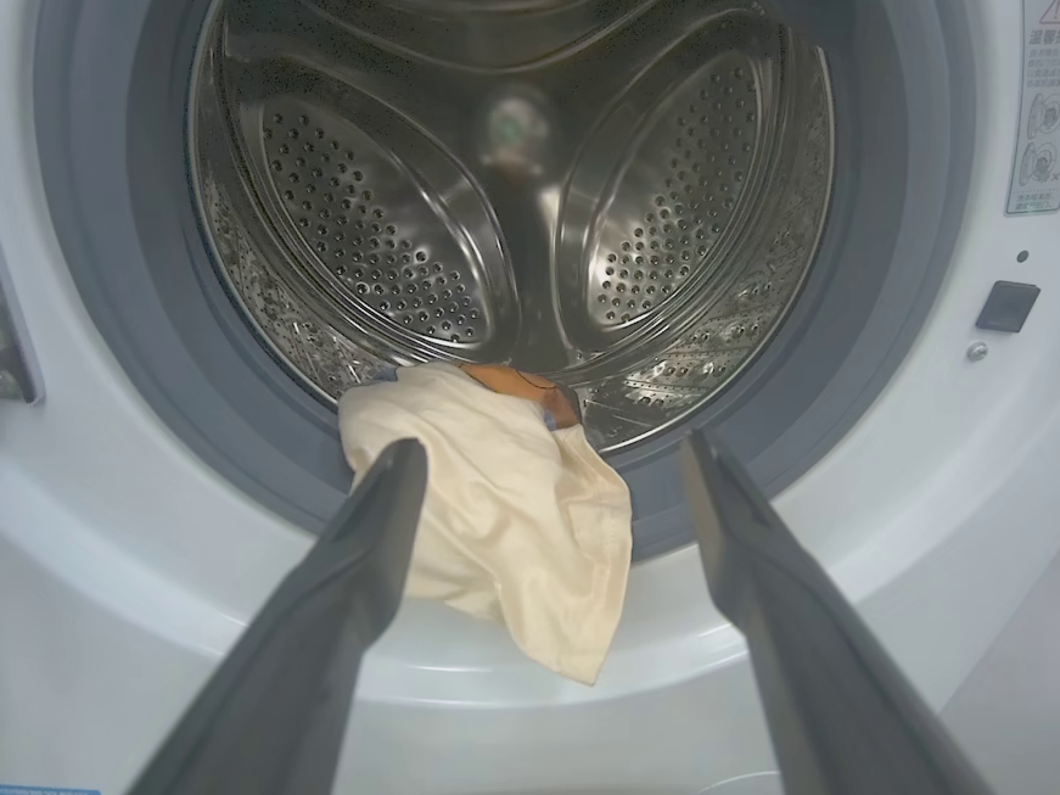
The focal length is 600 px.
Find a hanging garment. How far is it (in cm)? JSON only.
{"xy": [510, 527], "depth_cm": 27.7}
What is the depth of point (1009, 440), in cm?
27.9
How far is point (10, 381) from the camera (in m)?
0.216
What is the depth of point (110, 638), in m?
0.266
